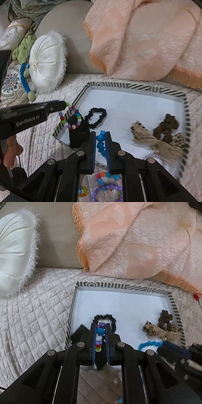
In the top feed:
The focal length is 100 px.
estimated 3D distance, the leopard bow at [156, 139] to the black scrunchie at [97, 116] - 172 mm
measured depth of the black scrunchie at [97, 116] - 273 mm
camera-nearest of the black pouch at [78, 135] and the leopard bow at [156, 139] - the leopard bow
measured depth of the spot at [171, 162] - 128 mm
the spot at [38, 129] camera distance - 322 mm
farther target (the spot at [108, 129], the spot at [100, 180]) - the spot at [108, 129]
